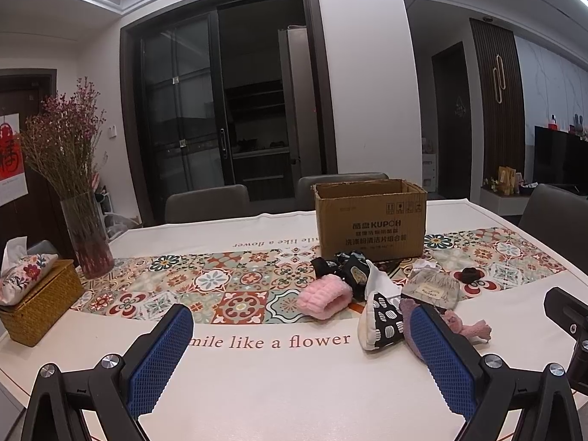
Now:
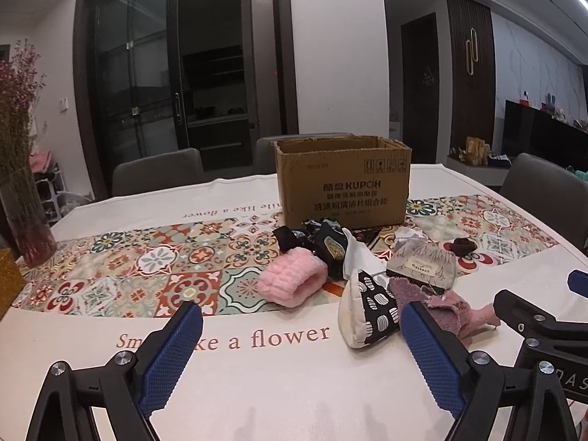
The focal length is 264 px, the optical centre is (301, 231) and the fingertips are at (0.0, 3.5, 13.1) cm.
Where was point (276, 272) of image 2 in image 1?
[311, 292]
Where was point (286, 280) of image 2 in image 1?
[319, 298]
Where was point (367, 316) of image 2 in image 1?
[377, 325]
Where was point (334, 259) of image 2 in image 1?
[358, 284]
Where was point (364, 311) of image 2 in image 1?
[374, 321]
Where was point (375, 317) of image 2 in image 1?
[383, 326]
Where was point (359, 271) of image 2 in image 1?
[375, 293]
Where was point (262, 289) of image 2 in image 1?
[300, 305]
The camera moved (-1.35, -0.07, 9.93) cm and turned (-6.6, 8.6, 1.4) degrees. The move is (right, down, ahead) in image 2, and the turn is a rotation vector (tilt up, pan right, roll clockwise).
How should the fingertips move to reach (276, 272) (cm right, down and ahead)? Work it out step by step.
Match in image 1: (311, 292)
Lens distortion: too large to triangulate
Depth by eye ≈ 32.2 cm
Right of the camera = (x − centre x) × depth ÷ focal length = (276 − 301) × 32.2 ÷ 264 = -3.0 cm
Down from the camera = (y − centre y) × depth ÷ focal length = (272 − 231) × 32.2 ÷ 264 = 5.0 cm
Offset = (right, down, depth) − fingertips = (-3.0, 5.0, 32.2) − (0.0, 3.5, 13.1) = (-3.0, 1.5, 19.1) cm
If I closed now, would that point be between the fingertips? no
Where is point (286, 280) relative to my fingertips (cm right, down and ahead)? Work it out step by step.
Match in image 1: (319, 298)
Lens distortion: too large to triangulate
Depth by eye ≈ 30.8 cm
Right of the camera = (x − centre x) × depth ÷ focal length = (286 − 301) × 30.8 ÷ 264 = -1.8 cm
Down from the camera = (y − centre y) × depth ÷ focal length = (280 − 231) × 30.8 ÷ 264 = 5.7 cm
Offset = (right, down, depth) − fingertips = (-1.8, 5.7, 30.8) − (0.0, 3.5, 13.1) = (-1.8, 2.2, 17.7) cm
If I closed now, would that point be between the fingertips? no
